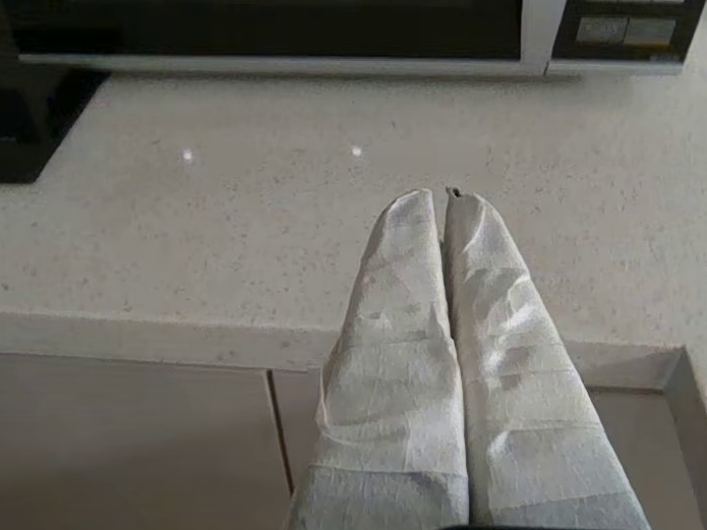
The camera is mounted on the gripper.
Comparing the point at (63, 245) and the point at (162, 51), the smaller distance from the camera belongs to the point at (63, 245).
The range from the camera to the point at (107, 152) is 0.405 m.
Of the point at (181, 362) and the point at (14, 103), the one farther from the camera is the point at (14, 103).
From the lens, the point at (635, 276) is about 0.326 m away.
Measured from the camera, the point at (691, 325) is 0.308 m away.
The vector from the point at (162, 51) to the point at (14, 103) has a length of 0.103 m.
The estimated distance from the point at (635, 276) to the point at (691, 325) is 0.035 m.
